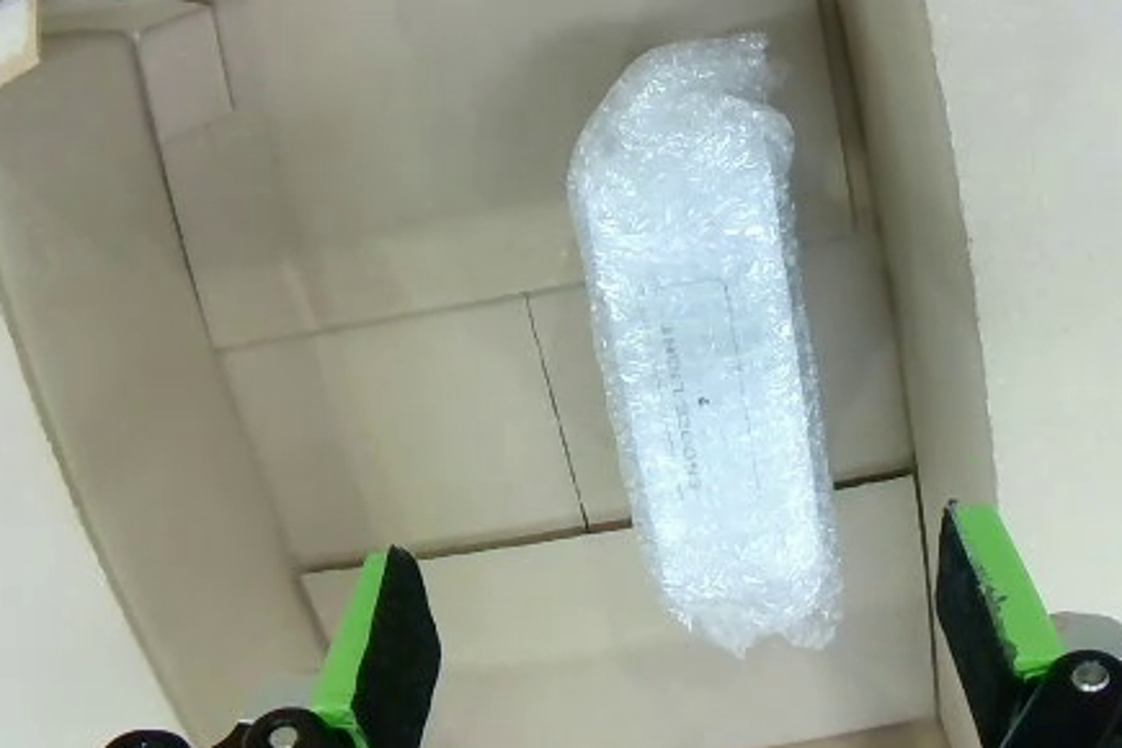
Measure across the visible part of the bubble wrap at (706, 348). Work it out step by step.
True span ≈ 5.5 cm
Opposite edges: (599, 360), (809, 337)
Span in the image = √((809 - 599)² + (360 - 337)²) = 211 px
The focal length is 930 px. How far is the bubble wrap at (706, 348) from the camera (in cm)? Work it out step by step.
Distance from the camera = focal length × true span / span in the image = 930 × 5.5 / 211 = 24.2 cm
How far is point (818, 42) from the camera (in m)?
0.291
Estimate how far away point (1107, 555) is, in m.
0.219
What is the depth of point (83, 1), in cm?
23.5
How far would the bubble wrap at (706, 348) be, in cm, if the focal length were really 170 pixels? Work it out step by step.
Distance from the camera = focal length × true span / span in the image = 170 × 5.5 / 211 = 4.4 cm
